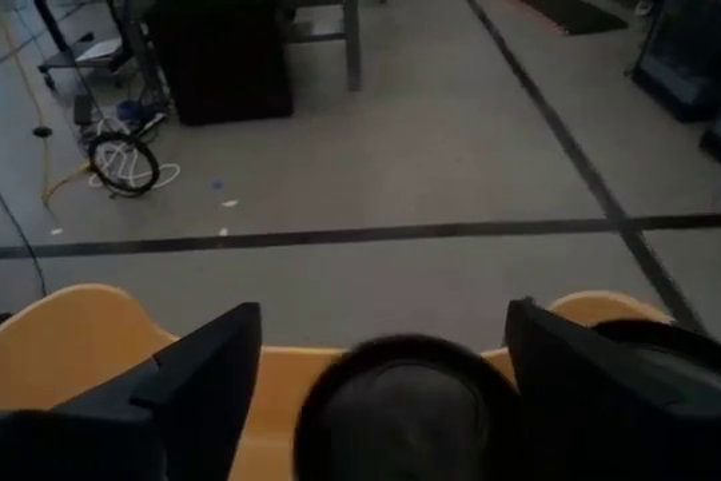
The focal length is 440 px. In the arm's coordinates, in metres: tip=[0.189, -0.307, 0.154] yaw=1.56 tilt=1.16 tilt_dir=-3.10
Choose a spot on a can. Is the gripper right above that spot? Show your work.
Can: at (391, 414)
Spot straight below the gripper: (378, 335)
Error right in the image ~ 0.002 m
Error up in the image ~ -0.020 m
Image right, in the arm's axes = (cos(yaw), sin(yaw)) = (cos(1.56), sin(1.56)) = (0.011, 1.000)
Image up, in the arm's axes = (-sin(yaw), cos(yaw)) = (-1.000, 0.011)
Move = error right * image right + error up * image up = 0.002 * (0.011, 1.000) + (-0.020) * (-1.000, 0.011) = (0.020, 0.002) m
Goal = tip + move = (0.189, -0.307) + (0.020, 0.002) = (0.209, -0.305) m
Length of the move = sqrt(0.020**2 + 0.002**2) = 0.02010 m
Lined up (within 0.02 m)? 0.02010 >= 0.02, so no
